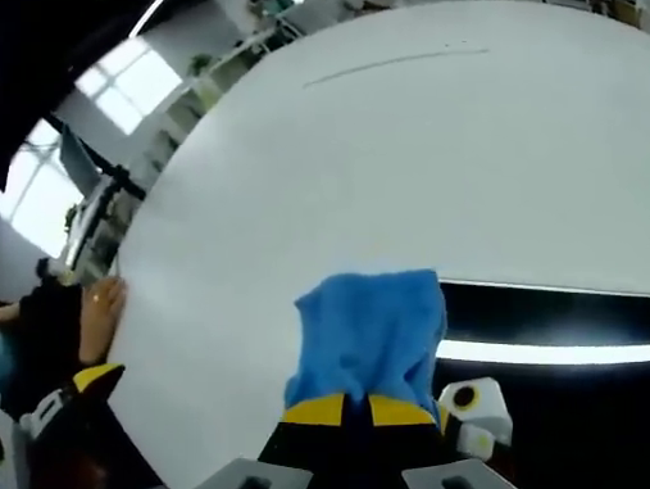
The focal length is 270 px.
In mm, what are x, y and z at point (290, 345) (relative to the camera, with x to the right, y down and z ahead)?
(-24, 67, 171)

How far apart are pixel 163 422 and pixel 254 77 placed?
89.5cm

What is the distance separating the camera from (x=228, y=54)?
3.274 metres

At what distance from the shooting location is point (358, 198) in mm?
211

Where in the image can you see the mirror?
(585,410)

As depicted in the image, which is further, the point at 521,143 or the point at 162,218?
the point at 162,218

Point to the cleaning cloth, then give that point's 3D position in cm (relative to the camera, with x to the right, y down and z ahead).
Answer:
(367,333), at (1.8, 3.7, 10.8)

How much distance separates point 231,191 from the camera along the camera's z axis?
1.070 feet

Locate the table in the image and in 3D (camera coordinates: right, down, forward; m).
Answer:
(431, 153), at (0.086, -0.077, 0.202)

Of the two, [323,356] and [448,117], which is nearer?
[323,356]

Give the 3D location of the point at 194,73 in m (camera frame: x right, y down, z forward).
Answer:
(-1.945, -2.566, 3.072)

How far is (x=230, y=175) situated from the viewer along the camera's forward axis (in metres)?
0.358

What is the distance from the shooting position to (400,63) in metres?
0.329

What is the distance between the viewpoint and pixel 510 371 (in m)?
0.097

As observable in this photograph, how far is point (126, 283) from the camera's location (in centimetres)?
39.1

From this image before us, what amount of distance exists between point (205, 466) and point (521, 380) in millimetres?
230

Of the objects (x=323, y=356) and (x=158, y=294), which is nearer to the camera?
(x=323, y=356)

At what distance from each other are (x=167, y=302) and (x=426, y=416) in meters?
0.302

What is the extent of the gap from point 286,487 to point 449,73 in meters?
0.386

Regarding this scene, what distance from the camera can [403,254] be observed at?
0.167m
